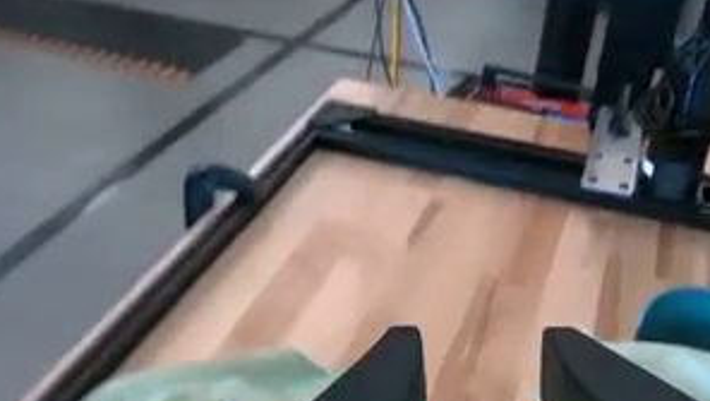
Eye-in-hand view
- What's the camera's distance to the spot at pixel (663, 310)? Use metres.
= 0.460
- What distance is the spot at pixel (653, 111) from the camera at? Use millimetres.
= 702
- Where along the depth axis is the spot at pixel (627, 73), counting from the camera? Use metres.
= 1.047
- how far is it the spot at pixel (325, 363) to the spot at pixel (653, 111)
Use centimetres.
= 38.2
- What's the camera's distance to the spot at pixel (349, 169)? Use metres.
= 0.812
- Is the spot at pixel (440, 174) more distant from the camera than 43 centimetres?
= yep
